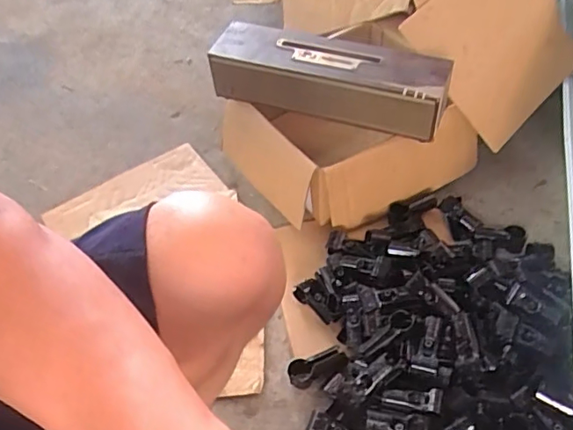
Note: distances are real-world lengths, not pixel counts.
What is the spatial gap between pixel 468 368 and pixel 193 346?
429 millimetres

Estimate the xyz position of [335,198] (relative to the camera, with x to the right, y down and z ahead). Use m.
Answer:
(0.083, -0.027, 0.912)

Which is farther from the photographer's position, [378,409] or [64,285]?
[378,409]

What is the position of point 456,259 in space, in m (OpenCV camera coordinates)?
(0.259, 0.069, 0.810)

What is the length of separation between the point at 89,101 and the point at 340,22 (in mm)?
586

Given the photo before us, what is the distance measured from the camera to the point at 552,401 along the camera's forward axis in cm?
66.2

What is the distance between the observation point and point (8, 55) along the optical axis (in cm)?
144.2

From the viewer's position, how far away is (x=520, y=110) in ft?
3.073

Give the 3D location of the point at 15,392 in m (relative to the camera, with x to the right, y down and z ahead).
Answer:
(-0.148, 0.098, 0.296)

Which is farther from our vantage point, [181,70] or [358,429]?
[181,70]

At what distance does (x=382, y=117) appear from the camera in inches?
33.41

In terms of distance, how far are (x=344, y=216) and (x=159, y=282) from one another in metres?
0.640

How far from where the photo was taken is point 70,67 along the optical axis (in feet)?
4.537

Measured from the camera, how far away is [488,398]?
2.147ft

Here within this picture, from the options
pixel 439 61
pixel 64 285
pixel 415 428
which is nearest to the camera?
pixel 64 285

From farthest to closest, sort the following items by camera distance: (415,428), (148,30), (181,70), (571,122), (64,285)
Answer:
(148,30), (181,70), (571,122), (415,428), (64,285)

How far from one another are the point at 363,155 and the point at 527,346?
369 millimetres

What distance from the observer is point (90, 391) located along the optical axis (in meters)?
0.269

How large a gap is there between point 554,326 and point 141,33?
122.7cm

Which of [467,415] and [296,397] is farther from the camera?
[296,397]

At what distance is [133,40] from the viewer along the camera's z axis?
1.424 metres

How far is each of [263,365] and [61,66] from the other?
100.8 cm

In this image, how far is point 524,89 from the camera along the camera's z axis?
0.942 meters
